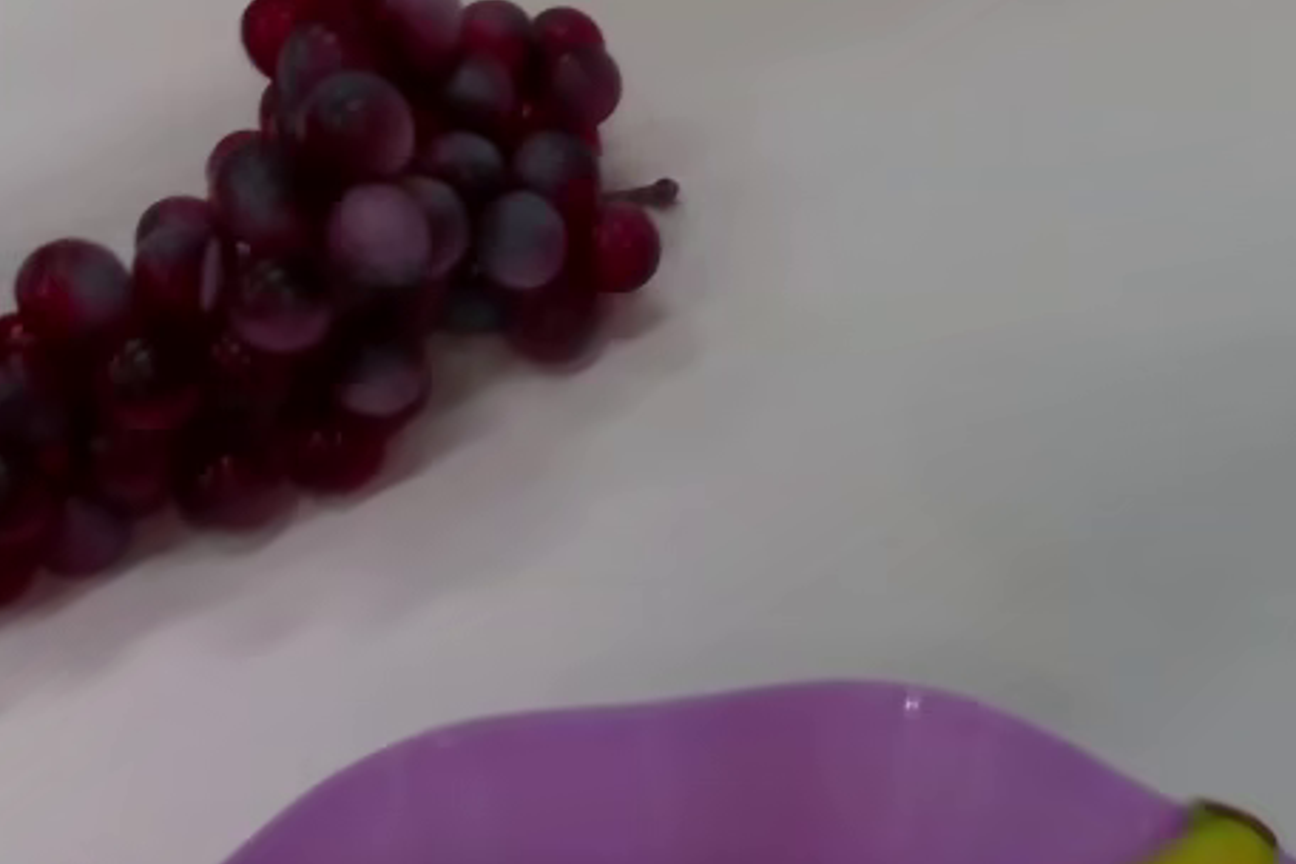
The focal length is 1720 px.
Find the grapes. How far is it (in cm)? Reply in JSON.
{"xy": [319, 211], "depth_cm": 30.0}
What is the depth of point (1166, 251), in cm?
37.8
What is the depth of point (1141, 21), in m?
0.428
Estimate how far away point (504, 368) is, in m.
0.351
